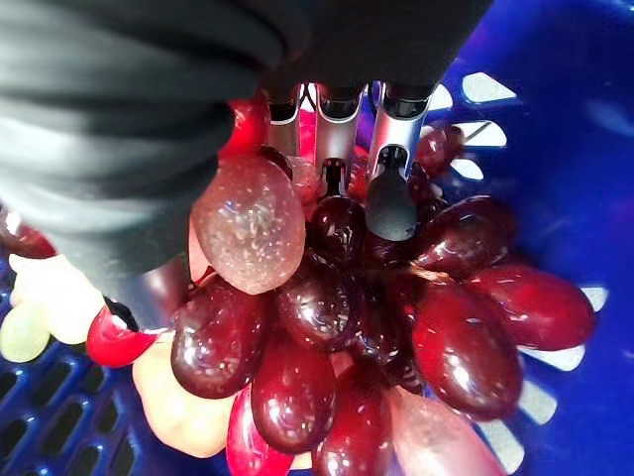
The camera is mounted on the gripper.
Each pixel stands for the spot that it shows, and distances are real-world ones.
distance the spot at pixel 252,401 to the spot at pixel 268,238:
4.4 centimeters
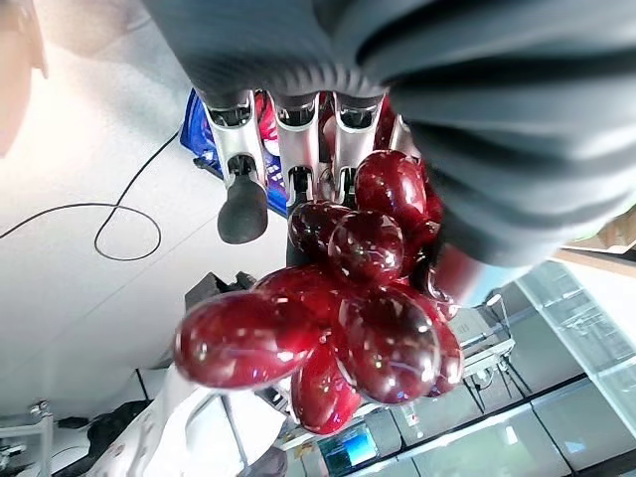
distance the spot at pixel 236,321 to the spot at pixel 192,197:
107.6 centimeters
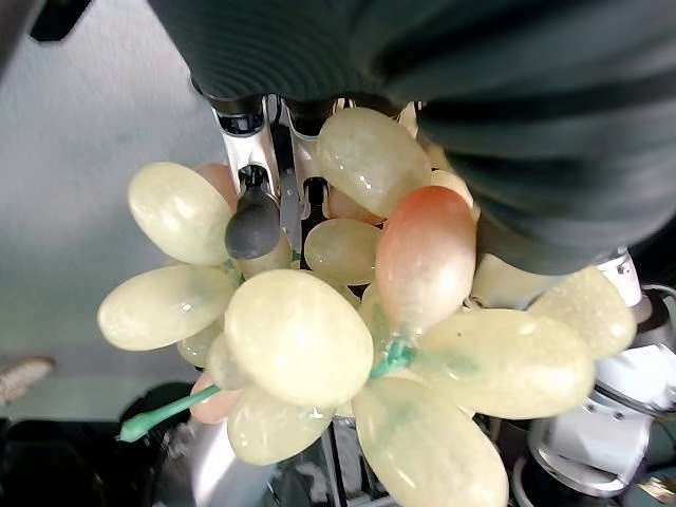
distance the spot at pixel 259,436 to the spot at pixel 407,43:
10.1 centimeters
